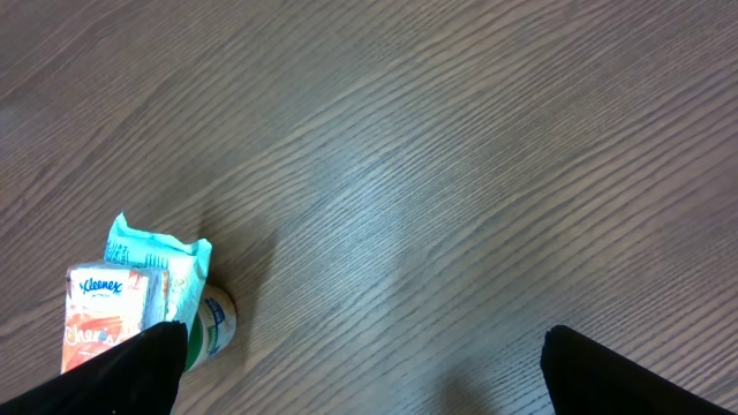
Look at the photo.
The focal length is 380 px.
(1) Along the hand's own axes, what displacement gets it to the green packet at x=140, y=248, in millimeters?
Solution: You'd move 154 millimeters left, 60 millimeters down and 145 millimeters forward.
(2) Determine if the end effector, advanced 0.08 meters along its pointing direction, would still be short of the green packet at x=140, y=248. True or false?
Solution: True
